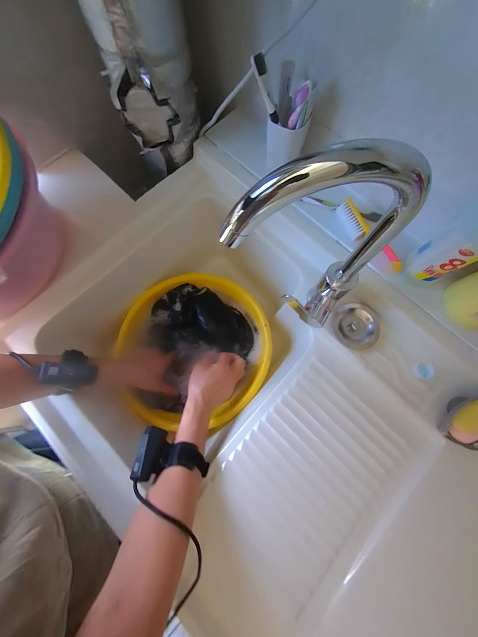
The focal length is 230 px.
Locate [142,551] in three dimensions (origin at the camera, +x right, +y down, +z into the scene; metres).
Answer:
(-0.114, 0.277, 0.278)

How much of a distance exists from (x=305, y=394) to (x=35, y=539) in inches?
15.17

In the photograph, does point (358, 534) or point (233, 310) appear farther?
point (233, 310)

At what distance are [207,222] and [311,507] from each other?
0.577 m

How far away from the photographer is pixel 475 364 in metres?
0.369

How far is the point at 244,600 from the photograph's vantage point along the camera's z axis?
351 mm

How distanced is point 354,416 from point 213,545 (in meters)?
0.316

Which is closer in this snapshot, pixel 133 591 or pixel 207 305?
pixel 133 591

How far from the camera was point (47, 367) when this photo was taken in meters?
0.329

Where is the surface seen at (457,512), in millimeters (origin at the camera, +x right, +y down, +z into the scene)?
(385, 342, 413)

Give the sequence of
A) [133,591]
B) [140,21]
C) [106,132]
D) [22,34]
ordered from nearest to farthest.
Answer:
[133,591]
[140,21]
[22,34]
[106,132]

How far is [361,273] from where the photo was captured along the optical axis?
0.418 meters

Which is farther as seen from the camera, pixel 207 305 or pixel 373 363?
pixel 207 305

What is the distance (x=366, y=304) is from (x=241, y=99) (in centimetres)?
47.9

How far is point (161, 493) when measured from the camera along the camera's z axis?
1.023ft

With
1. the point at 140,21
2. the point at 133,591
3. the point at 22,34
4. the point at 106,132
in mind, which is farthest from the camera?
the point at 106,132

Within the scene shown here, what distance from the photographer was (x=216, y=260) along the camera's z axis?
1.999ft

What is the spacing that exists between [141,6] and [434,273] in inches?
21.34

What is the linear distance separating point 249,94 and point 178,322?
49.4 centimetres

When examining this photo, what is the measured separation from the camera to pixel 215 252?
23.43 inches

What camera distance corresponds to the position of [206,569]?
0.368m

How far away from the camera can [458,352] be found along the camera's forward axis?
379 mm

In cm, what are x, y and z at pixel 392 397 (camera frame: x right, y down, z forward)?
(27.2, 13.9, 41.4)
